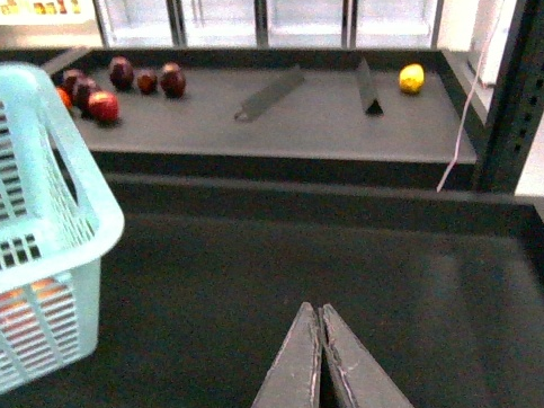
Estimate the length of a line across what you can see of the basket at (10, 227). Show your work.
True span ≈ 30.7 cm
Opposite edges: (21, 64), (21, 384)
Apparent span = 384 - 64 = 320 px
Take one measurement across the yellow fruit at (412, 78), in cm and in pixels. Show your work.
True span ≈ 9.0 cm
Opposite edges: (412, 63), (412, 95)
Apparent span = 95 - 63 = 32 px
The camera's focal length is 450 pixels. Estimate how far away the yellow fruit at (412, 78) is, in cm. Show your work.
Distance = focal length × true span / apparent span = 450 × 9.0 / 32 = 126.6 cm
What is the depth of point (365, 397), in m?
0.07
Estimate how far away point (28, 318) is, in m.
0.33
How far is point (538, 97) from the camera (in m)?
0.63
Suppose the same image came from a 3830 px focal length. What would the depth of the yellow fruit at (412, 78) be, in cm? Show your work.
Distance = focal length × true span / apparent span = 3830 × 9.0 / 32 = 1077.2 cm
